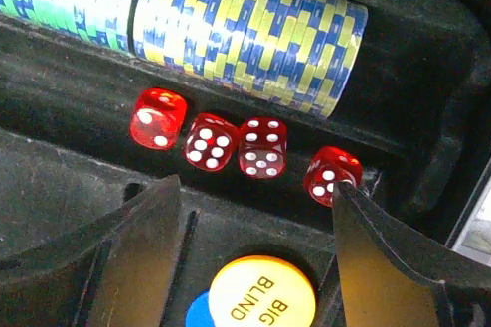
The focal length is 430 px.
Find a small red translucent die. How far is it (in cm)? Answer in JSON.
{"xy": [335, 166], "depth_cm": 16.3}
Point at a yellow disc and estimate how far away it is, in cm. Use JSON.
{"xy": [261, 299], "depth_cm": 19.4}
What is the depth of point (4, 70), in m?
0.175
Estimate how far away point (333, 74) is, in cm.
12.8
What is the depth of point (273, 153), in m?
0.160
